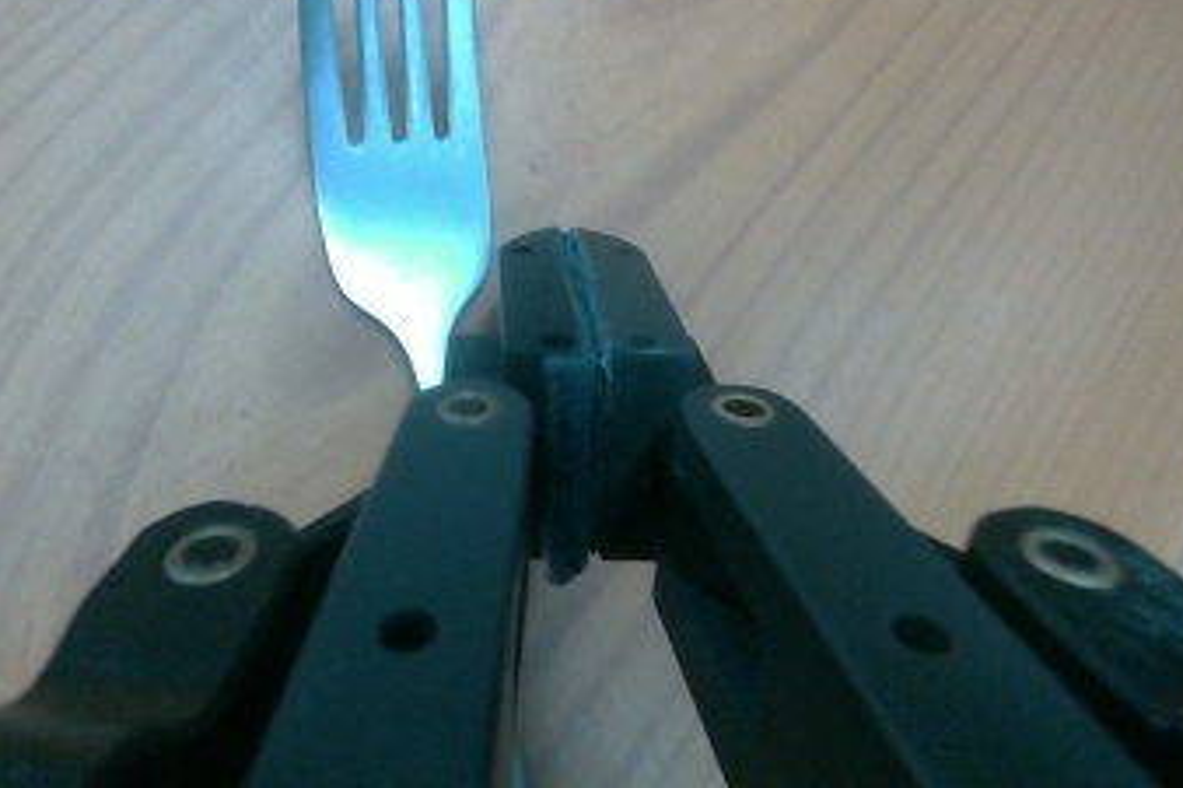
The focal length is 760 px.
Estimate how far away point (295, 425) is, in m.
0.101
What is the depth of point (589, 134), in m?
0.113
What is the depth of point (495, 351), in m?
0.088
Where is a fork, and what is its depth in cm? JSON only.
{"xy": [397, 173], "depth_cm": 10.5}
